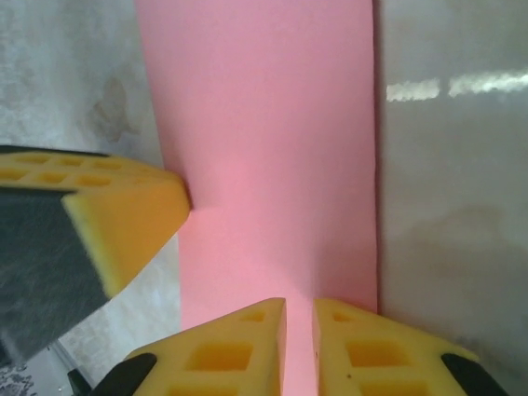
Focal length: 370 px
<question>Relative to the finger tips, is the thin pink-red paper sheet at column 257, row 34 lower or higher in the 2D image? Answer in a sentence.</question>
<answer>In the 2D image, the thin pink-red paper sheet at column 257, row 34 appears higher than the finger tips.</answer>
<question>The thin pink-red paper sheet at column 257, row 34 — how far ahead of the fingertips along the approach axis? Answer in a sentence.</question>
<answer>Measured along the approach axis, the fingertips are short of the thin pink-red paper sheet at column 257, row 34 by 2.9 centimetres.</answer>
